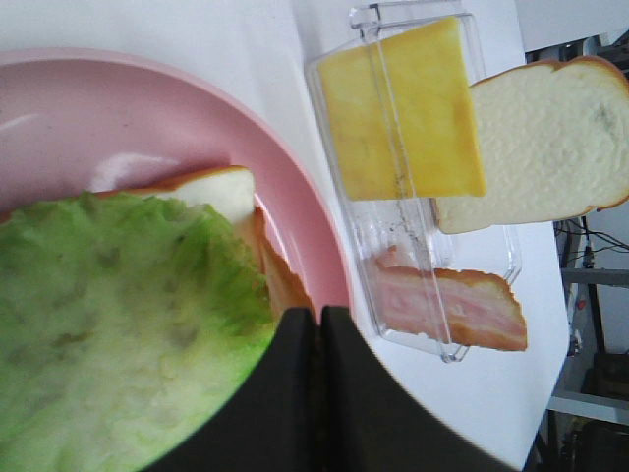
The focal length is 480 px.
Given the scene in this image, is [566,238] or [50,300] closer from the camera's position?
[50,300]

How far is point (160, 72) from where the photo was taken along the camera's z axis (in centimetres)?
16.1

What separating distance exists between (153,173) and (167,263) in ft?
0.15

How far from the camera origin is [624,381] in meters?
3.25

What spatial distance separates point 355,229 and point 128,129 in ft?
0.50

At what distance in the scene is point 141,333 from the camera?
15.0 cm

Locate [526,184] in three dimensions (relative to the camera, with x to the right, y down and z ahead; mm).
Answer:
(139, -20, 319)

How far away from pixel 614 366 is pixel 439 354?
380.5cm

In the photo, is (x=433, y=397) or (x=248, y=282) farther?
(x=433, y=397)

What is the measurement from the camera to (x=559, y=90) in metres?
0.29

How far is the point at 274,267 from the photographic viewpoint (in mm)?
184

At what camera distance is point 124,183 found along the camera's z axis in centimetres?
17.7

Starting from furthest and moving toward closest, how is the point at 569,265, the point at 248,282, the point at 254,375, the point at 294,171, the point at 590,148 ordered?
the point at 569,265
the point at 590,148
the point at 294,171
the point at 248,282
the point at 254,375

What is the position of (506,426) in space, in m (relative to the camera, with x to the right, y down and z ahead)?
(0.183, 0.200, 0.463)

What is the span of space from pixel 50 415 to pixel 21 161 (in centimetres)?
7.5

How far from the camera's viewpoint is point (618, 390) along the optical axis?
321.9cm

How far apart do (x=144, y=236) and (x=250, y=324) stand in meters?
0.05

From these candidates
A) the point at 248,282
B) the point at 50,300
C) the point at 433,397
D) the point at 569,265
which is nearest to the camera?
the point at 50,300

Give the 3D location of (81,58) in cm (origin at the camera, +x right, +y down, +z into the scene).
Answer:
(-6.7, -4.5, 14.1)

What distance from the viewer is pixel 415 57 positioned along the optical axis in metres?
0.22

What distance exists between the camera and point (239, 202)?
0.19m

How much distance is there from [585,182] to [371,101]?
0.507 feet
